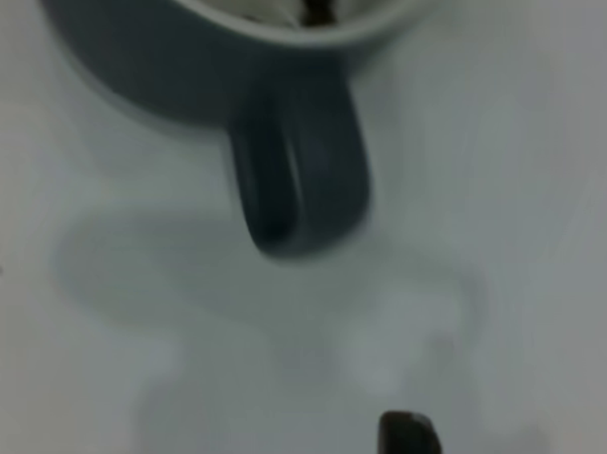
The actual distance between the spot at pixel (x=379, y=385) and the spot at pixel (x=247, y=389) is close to four centimetres.
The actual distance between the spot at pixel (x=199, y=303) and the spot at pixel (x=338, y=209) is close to six centimetres.
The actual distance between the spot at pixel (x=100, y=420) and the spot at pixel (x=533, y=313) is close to fourteen centimetres.
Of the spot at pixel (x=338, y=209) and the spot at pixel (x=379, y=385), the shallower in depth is the spot at pixel (x=338, y=209).
